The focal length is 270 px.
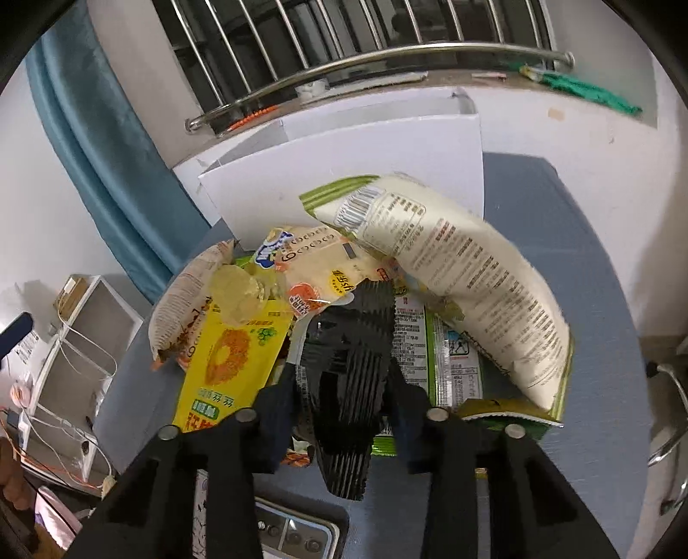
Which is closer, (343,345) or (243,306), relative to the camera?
(343,345)

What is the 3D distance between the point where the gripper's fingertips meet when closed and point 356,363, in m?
0.039

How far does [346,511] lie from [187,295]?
8.93 inches

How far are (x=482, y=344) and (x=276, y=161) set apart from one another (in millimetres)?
217

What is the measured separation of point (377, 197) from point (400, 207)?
0.014 metres

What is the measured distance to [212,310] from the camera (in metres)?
0.207

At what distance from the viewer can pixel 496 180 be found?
10.94 inches

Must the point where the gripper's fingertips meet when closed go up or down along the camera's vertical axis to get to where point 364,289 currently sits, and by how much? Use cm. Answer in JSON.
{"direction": "up", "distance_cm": 4.0}

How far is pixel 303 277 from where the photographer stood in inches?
6.66

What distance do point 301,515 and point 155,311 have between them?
21.8 cm

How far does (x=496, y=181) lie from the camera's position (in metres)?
0.277

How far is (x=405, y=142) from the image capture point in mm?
172

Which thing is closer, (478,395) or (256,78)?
(478,395)

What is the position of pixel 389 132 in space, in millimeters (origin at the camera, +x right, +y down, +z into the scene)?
(38, -123, 168)

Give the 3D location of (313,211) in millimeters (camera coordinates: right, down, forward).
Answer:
(-15, -48, 145)

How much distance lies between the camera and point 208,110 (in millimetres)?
707

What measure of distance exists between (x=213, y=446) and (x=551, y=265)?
0.260 m

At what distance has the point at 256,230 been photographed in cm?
29.0

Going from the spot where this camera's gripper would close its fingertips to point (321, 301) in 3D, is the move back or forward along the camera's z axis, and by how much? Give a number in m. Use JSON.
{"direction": "forward", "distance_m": 0.032}

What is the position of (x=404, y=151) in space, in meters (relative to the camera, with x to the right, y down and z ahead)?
(0.051, -0.112, 0.178)

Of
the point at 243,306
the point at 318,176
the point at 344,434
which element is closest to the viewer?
the point at 344,434

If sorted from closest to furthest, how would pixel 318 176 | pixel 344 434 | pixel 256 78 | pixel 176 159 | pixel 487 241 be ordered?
pixel 344 434 → pixel 487 241 → pixel 318 176 → pixel 176 159 → pixel 256 78

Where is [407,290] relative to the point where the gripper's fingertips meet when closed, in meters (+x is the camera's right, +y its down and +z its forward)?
(0.045, -0.040, 0.045)

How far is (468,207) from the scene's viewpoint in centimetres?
20.0

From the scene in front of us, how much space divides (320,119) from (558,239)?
1.186 feet

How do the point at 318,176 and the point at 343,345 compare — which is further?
the point at 318,176

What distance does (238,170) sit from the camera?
0.226 metres
